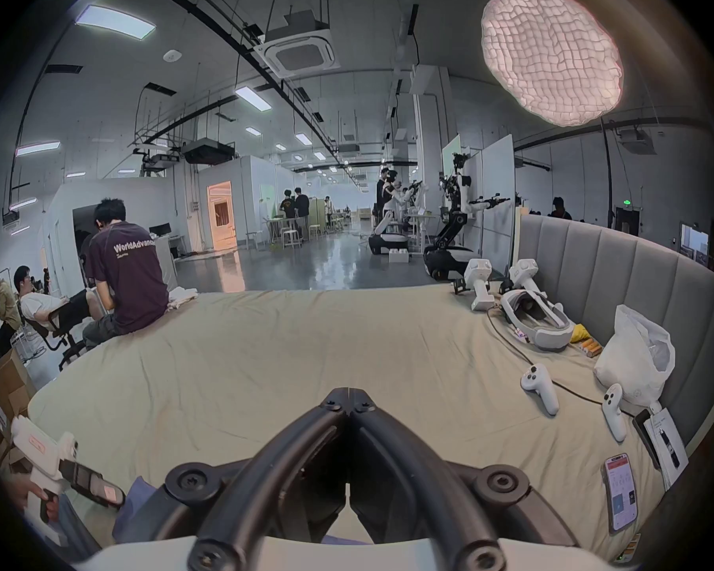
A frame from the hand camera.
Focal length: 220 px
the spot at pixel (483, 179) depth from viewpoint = 2.7m
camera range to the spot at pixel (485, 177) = 2.7m
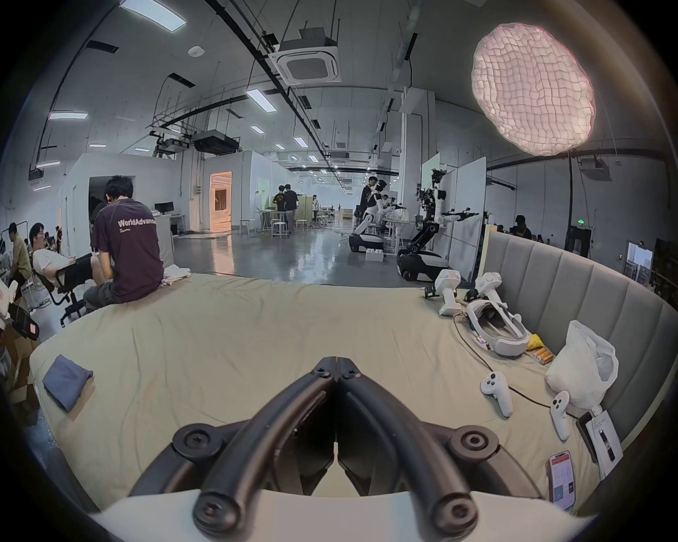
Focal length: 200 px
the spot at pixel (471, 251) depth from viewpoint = 2.4m
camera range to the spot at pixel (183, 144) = 4.7m
